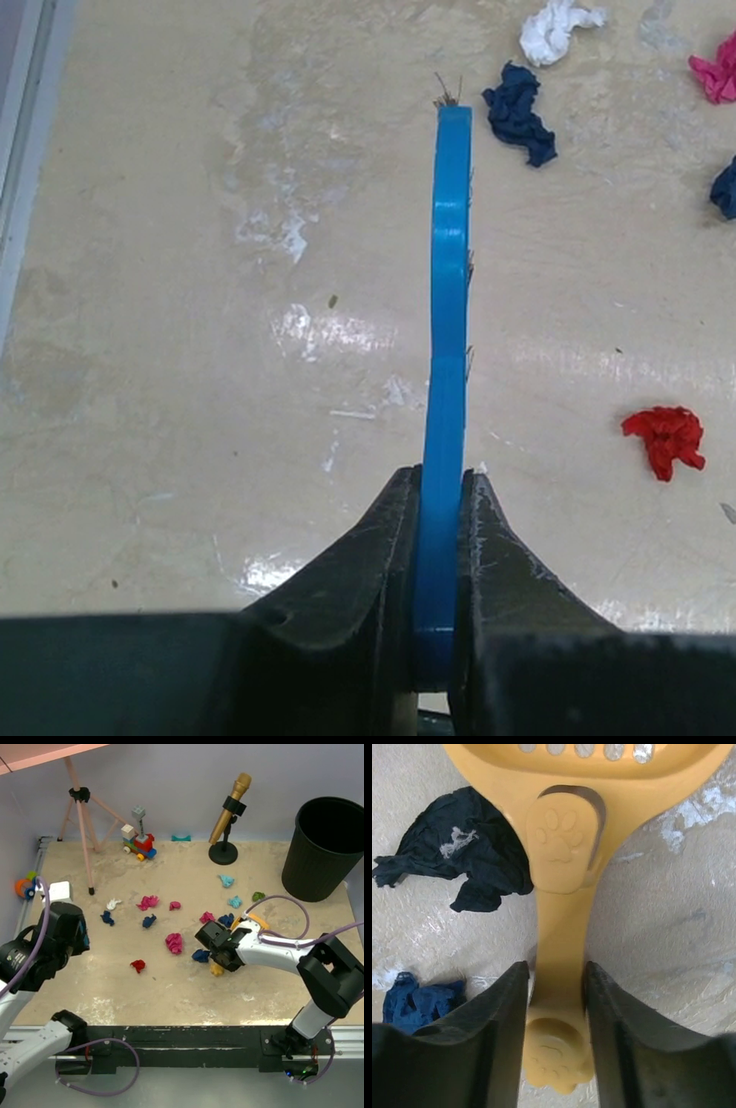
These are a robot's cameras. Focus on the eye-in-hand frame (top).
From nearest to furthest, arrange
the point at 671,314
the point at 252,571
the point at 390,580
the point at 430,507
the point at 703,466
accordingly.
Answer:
1. the point at 390,580
2. the point at 430,507
3. the point at 703,466
4. the point at 671,314
5. the point at 252,571

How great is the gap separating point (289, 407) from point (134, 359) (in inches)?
3.70

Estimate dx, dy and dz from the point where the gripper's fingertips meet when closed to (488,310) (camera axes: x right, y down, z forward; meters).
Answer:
(0.054, -0.059, 0.234)

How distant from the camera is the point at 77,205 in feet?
1.369

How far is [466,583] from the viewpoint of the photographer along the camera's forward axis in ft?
0.273

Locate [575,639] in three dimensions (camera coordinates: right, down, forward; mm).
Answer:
(10, 14, 32)

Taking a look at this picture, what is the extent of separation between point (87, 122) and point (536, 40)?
0.269m

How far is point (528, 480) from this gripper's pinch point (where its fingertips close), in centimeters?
24.2

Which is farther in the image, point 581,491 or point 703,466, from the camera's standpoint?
point 581,491

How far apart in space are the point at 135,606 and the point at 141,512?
0.053m

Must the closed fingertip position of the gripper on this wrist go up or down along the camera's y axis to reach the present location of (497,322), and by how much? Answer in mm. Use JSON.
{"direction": "up", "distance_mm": 52}

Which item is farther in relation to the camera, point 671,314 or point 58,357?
point 58,357

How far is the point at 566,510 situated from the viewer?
369mm

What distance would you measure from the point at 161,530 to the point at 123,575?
3.4 cm

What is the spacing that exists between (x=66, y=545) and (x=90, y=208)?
0.195 metres

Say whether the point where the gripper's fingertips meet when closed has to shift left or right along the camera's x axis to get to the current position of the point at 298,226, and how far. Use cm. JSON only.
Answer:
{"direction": "left", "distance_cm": 5.6}

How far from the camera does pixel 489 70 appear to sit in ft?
1.273

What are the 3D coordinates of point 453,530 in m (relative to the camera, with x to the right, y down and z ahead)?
(0.015, 0.027, 0.110)

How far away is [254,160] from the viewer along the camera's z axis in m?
0.404

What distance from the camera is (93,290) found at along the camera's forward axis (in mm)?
414

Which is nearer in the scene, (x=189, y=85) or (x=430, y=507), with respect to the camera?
(x=430, y=507)

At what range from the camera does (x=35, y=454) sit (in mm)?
413

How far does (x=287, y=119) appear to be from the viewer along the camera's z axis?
403 millimetres

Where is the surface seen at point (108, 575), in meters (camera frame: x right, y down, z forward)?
(-0.146, 0.119, 0.404)

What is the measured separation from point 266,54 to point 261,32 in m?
0.014

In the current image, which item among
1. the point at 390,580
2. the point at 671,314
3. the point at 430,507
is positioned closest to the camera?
the point at 390,580

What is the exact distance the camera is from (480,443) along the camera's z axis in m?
0.378
